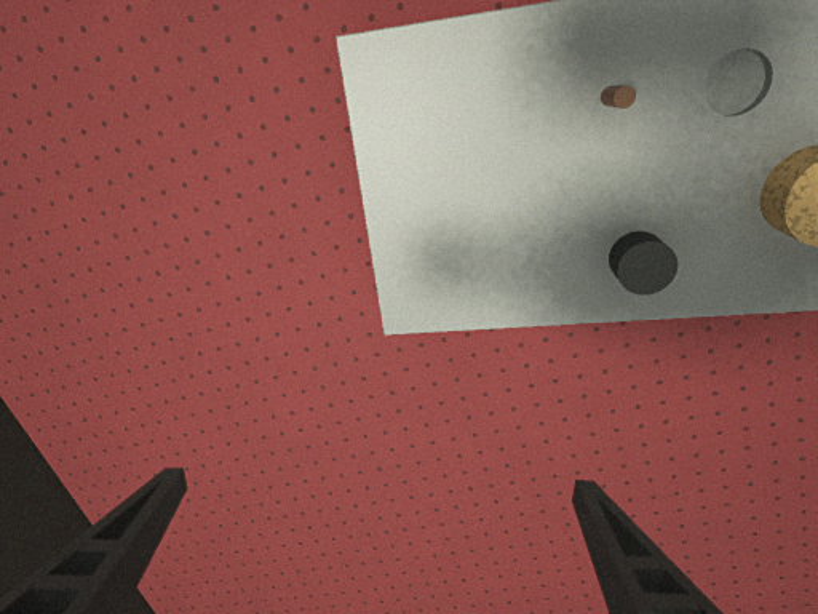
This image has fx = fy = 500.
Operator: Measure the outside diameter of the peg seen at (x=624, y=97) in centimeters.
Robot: 0.7
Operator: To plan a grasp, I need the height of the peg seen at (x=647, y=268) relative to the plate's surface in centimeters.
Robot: 1.4
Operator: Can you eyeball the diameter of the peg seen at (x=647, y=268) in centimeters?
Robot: 2.1
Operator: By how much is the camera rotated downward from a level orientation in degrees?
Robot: 65
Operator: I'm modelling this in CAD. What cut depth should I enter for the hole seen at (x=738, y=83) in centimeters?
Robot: 0.5
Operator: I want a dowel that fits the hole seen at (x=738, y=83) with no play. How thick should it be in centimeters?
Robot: 2.1
